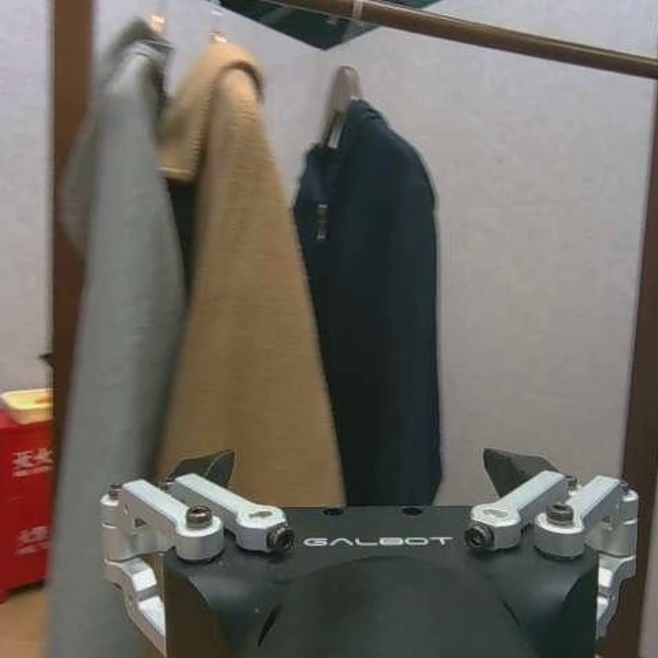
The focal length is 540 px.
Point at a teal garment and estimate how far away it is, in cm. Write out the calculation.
Position in the image: (118, 220)
Edges: (77, 339), (177, 343)
Size in the image = sqrt((177 - 77)^2 + (343 - 339)^2) = 100 px
Actual size ≈ 7.7 cm
Distance from the camera = focal length * actual size / size in the image = 540 * 7.7 / 100 = 41.6 cm
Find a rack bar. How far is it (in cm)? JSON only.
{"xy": [596, 61], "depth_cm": 67.1}
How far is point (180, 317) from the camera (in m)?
0.447
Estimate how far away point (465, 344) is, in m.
1.978
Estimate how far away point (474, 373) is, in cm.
195.1
